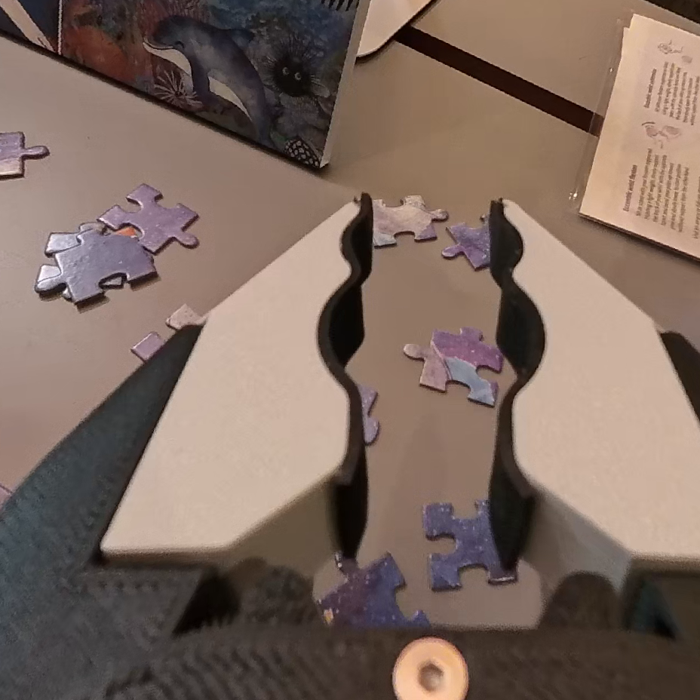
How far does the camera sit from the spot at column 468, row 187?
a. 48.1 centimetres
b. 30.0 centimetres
b
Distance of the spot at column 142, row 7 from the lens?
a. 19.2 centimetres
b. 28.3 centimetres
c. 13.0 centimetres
b
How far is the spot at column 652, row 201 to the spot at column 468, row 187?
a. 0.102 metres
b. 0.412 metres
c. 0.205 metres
a
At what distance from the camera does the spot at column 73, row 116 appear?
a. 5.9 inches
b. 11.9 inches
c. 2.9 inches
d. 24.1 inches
b
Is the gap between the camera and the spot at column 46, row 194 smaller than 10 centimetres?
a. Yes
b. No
b
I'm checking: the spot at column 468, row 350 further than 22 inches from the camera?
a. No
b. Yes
a
